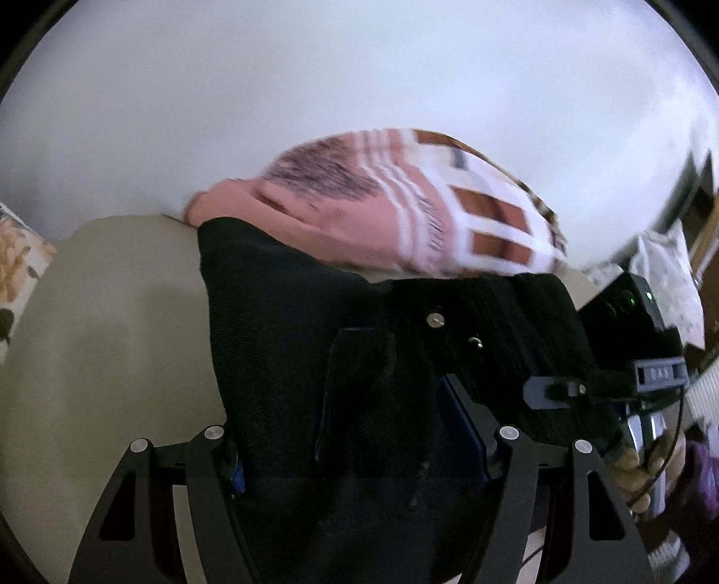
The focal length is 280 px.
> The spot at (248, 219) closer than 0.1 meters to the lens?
no
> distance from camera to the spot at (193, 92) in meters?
0.273 meters.
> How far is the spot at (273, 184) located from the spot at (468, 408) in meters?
About 0.335 meters apart.
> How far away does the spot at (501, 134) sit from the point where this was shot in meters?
That's 0.424 meters.
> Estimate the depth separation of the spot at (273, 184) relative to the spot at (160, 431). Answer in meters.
The spot at (273, 184) is farther by 0.159 meters.
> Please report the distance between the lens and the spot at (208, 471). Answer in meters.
It's about 0.059 meters away.
